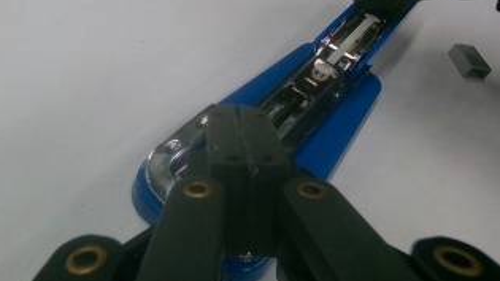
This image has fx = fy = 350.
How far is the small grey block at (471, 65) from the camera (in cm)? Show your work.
Physical size ≈ 2.6 cm
Endpoints: (455, 44), (481, 78)
Size in the image = √((481 - 455)² + (78 - 44)²) = 43 px
Depth = focal length · physical size / size in the image = 350 · 2.6 / 43 = 21.2 cm
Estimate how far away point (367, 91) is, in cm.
17.3
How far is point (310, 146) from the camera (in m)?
0.143
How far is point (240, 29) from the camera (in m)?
0.215
